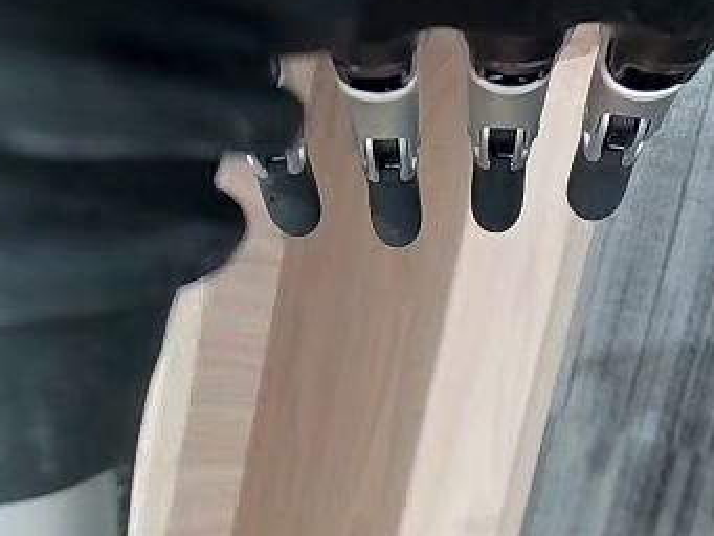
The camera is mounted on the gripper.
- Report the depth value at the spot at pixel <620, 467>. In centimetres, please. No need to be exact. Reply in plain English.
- 61 cm from the camera.
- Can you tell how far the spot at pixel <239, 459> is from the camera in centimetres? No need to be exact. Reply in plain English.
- Around 74 cm.
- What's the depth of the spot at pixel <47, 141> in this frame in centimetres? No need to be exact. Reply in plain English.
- I'd estimate 5 cm.
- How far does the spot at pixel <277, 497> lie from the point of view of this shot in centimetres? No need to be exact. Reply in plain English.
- Maybe 71 cm.
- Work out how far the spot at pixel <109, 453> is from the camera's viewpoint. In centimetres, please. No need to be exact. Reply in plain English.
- Roughly 6 cm from the viewpoint.
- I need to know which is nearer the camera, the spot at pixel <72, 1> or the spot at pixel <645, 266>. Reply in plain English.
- The spot at pixel <72, 1> is closer to the camera.
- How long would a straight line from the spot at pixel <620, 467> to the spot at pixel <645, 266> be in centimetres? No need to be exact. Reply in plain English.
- I get 20 cm.
